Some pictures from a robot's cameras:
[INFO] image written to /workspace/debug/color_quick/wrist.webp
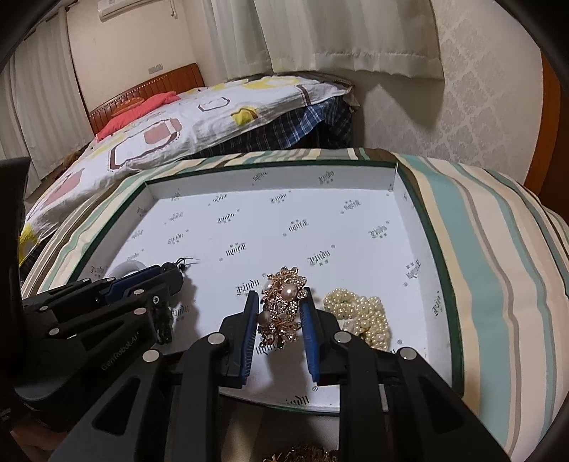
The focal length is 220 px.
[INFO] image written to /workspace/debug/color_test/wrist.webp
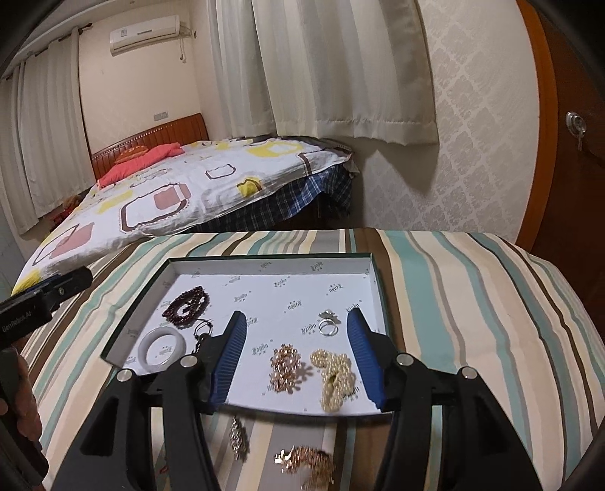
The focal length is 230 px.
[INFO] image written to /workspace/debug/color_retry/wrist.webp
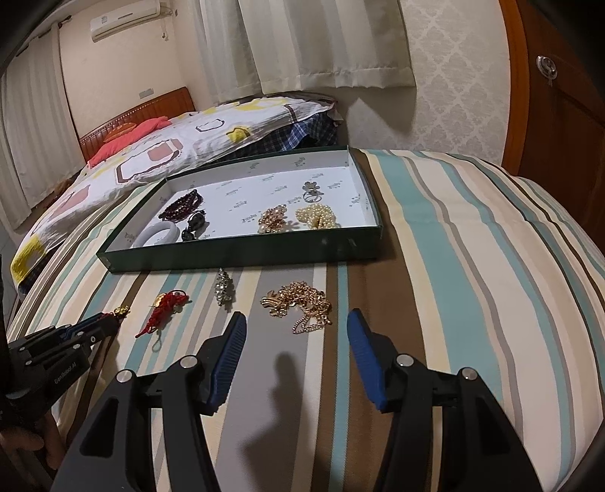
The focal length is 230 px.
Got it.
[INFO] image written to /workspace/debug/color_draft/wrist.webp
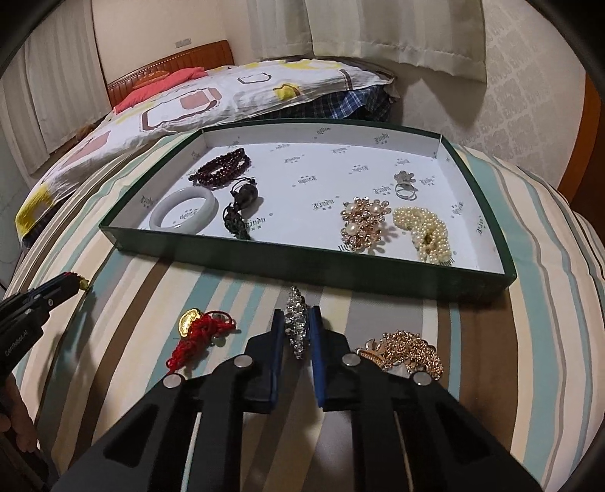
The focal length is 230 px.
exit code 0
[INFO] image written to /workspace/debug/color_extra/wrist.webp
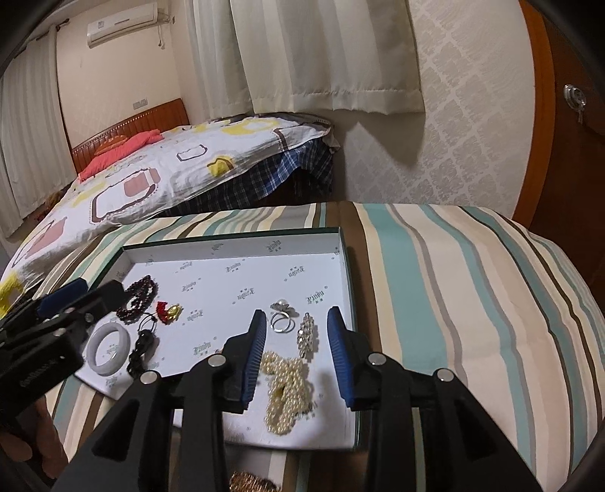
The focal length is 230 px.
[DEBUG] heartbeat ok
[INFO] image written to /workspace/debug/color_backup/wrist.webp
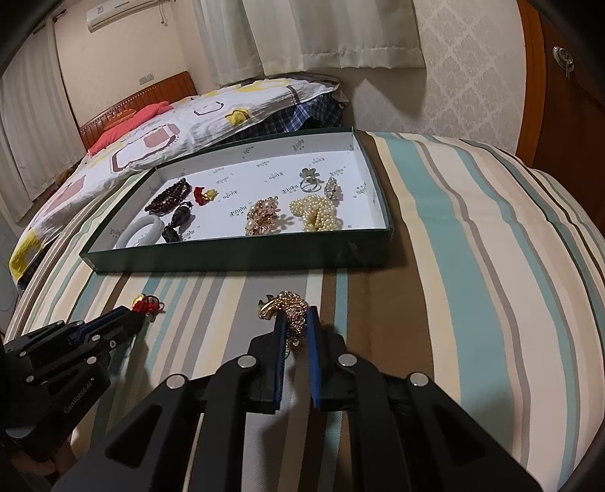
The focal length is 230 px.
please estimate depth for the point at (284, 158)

Estimated at 30.0 cm.

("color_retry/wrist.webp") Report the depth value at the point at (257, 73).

Depth: 101.9 cm.

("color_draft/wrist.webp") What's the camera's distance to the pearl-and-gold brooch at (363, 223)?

Its depth is about 15.7 cm.

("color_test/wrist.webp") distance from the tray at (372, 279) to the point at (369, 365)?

Straight line: 22.7 cm.

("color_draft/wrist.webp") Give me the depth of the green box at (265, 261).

Roughly 13.3 cm from the viewpoint.

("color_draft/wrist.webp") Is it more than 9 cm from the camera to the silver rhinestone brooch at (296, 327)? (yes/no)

yes

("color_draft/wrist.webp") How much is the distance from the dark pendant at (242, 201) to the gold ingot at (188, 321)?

About 10.7 cm.

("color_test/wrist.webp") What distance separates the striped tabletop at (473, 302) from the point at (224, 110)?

My estimate is 185.6 cm.

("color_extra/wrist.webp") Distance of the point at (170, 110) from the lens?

191.3 cm, roughly.

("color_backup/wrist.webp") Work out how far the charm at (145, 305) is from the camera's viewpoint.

That's 15.4 cm.

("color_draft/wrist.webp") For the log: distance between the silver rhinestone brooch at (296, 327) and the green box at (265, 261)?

About 4.2 cm apart.

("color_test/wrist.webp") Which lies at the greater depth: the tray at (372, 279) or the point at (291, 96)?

My answer is the point at (291, 96).

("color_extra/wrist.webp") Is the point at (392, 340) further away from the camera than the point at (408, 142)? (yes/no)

no

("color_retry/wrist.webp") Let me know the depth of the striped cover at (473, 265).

The striped cover at (473, 265) sits about 16.5 cm away.

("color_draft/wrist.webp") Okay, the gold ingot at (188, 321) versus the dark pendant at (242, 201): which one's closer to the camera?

The gold ingot, it seems.

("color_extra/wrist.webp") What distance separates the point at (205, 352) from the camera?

18.8 cm.

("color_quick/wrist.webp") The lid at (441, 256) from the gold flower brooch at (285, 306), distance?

I'd say 10.6 cm.

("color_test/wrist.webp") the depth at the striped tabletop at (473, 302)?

Close to 24.1 cm.

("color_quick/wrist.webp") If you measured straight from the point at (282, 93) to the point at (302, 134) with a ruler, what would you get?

~17.1 cm

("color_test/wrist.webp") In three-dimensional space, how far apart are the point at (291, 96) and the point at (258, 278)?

It's about 95.0 cm.

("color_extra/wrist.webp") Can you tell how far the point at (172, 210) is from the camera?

I'd say 60.8 cm.

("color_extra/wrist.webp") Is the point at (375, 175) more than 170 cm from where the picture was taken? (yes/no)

no

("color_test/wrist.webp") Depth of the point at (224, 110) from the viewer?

Close to 143.9 cm.

